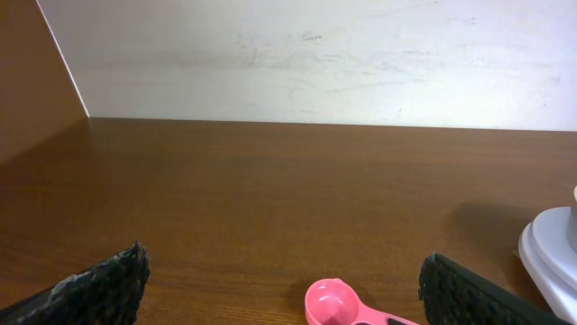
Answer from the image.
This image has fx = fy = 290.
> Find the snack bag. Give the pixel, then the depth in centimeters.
not in the image
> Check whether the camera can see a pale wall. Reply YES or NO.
YES
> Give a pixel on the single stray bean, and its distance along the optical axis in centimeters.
not visible
